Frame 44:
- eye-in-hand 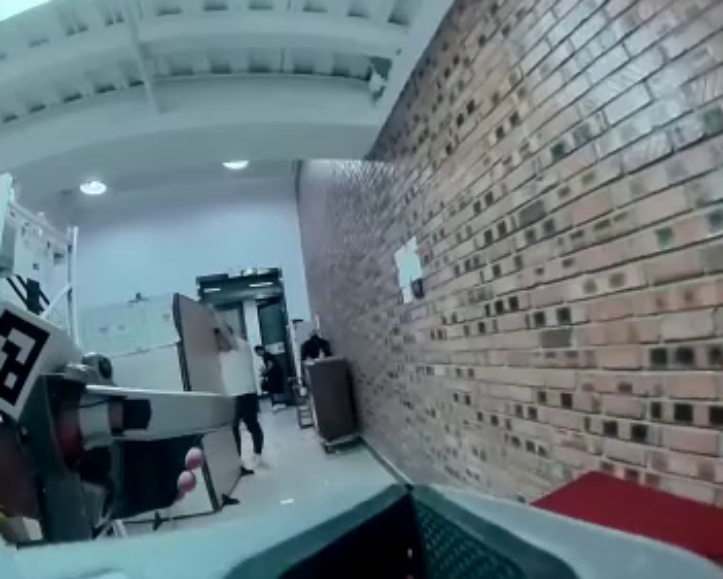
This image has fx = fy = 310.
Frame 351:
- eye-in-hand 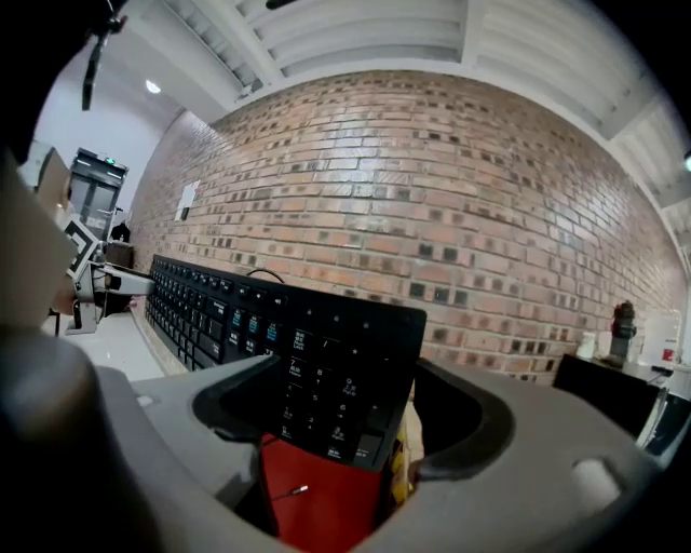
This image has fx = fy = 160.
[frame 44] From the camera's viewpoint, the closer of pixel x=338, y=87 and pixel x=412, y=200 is pixel x=412, y=200.
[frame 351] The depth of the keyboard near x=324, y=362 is 0.09m.
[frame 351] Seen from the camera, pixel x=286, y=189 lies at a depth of 0.61m.
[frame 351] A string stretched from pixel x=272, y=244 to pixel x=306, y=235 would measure 0.15m.
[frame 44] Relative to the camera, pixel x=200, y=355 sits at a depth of 2.57m.
